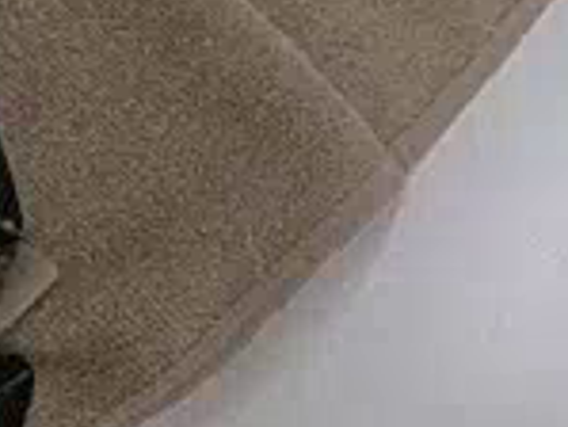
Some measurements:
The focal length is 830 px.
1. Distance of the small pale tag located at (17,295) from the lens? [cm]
19.3
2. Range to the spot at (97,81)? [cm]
21.3
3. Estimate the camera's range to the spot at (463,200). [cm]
27.0
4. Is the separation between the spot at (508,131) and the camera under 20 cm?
No
